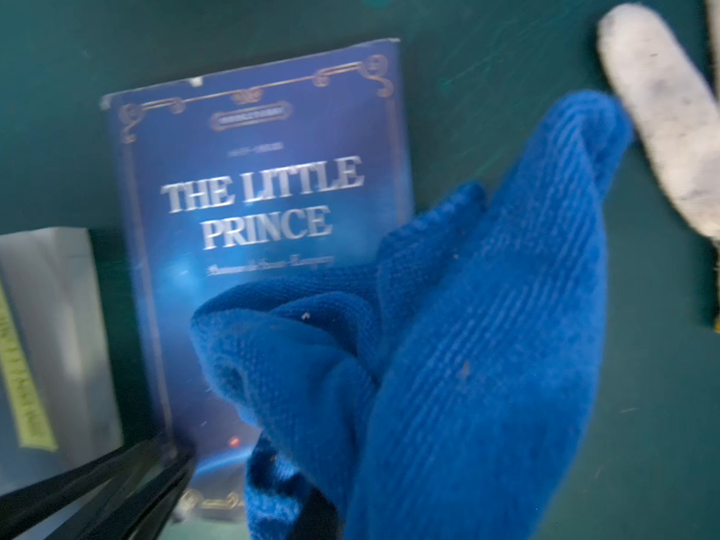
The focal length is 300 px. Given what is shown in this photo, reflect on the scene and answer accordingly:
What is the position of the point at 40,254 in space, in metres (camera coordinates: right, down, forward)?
(-0.159, -0.007, 0.149)

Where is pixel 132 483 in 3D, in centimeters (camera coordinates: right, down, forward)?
(-10.9, 9.5, 14.6)

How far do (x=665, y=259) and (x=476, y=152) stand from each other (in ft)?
0.349

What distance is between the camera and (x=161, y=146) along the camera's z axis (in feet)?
0.508

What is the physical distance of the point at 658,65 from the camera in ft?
0.467

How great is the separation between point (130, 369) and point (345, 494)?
0.532ft

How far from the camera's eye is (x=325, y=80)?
0.148 m

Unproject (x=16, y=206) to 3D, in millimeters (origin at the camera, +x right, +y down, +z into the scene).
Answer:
(-192, -33, 167)

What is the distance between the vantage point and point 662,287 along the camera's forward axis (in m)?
0.152

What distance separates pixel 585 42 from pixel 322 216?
15.2 centimetres

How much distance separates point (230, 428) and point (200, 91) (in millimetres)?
163

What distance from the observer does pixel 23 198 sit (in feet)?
0.545

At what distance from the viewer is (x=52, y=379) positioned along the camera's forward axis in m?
0.153

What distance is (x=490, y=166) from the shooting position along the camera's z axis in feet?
0.500

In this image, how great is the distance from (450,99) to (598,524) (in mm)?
220

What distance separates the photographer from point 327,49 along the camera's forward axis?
15.3 centimetres

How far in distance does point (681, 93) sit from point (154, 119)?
0.852 ft

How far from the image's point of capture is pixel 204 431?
163mm
